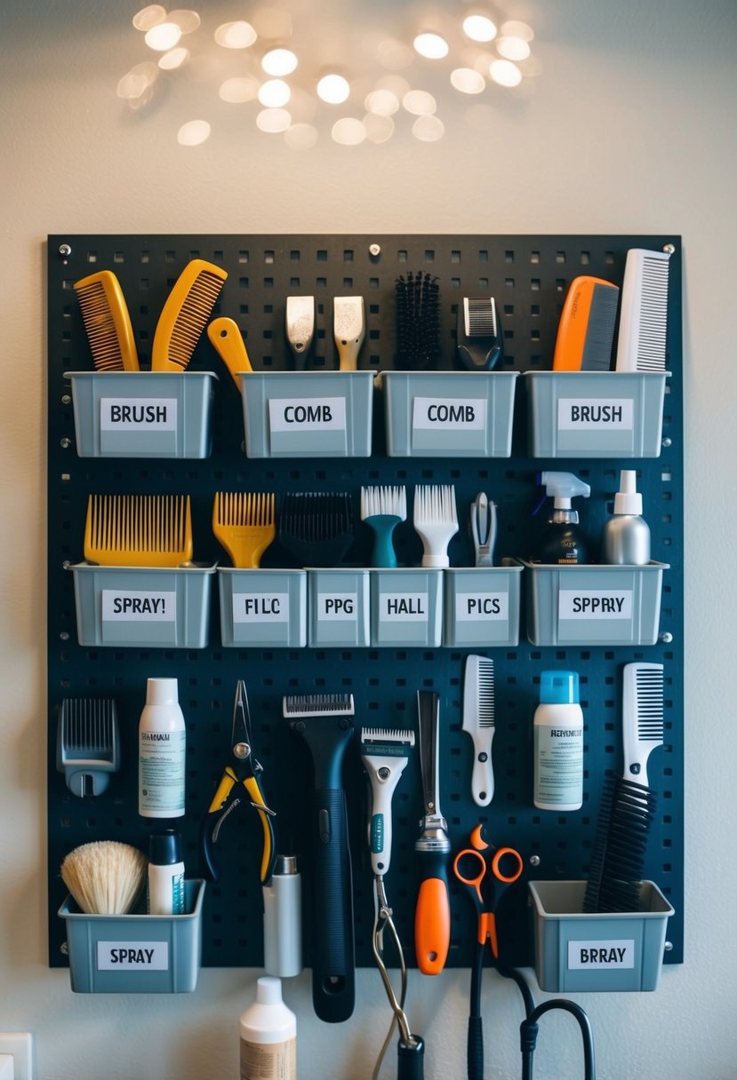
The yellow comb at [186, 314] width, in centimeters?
4.1 centimeters
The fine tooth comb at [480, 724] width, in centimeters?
3.1 centimeters
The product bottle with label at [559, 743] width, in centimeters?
4.4 centimeters
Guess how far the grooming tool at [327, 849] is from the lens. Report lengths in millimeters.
1231 millimeters
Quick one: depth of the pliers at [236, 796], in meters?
1.252 meters
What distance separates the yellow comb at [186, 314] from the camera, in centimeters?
125.2 centimeters
